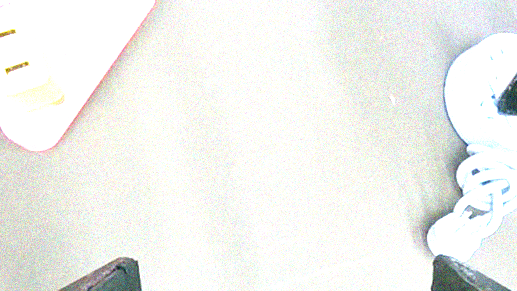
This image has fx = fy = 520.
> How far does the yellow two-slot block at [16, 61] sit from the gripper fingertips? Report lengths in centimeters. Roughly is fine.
20 centimetres.
